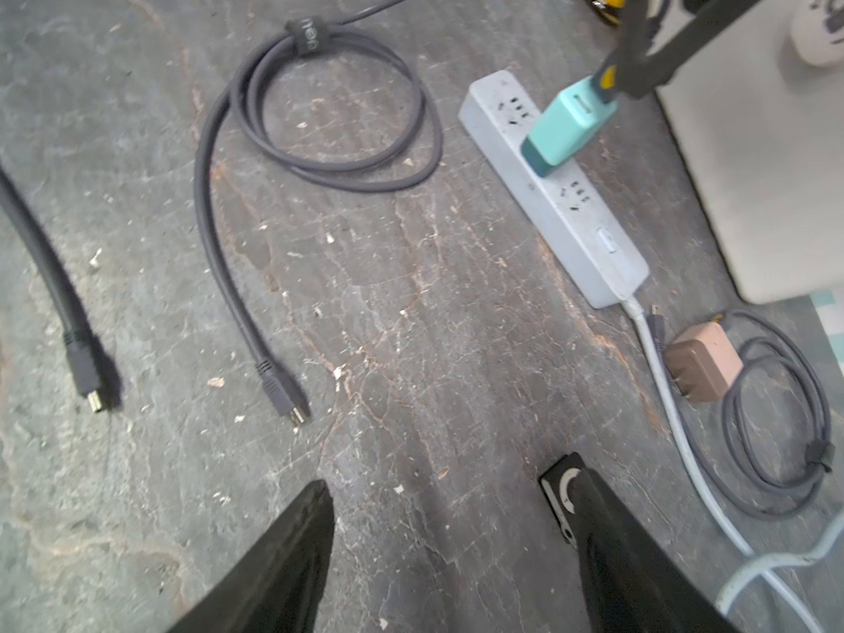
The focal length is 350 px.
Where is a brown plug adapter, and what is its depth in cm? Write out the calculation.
Pixel: (701, 357)
Edges: (674, 380), (733, 346)
Apparent size = sqrt((733 - 674)^2 + (380 - 346)^2) = 68 px
Real size: about 5.3 cm
Depth = focal length * real size / apparent size = 350 * 5.3 / 68 = 27.3 cm
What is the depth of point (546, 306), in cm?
24.8
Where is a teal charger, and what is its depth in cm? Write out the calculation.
Pixel: (577, 113)
Edges: (546, 108), (583, 145)
Apparent size = sqrt((583 - 546)^2 + (145 - 108)^2) = 52 px
Real size: about 3.0 cm
Depth = focal length * real size / apparent size = 350 * 3.0 / 52 = 20.2 cm
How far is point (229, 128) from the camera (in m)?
0.20
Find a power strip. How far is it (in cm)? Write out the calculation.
Pixel: (564, 205)
Edges: (475, 81), (629, 296)
Apparent size = sqrt((629 - 475)^2 + (296 - 81)^2) = 264 px
Real size: about 17.3 cm
Depth = focal length * real size / apparent size = 350 * 17.3 / 264 = 22.9 cm
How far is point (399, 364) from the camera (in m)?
0.20
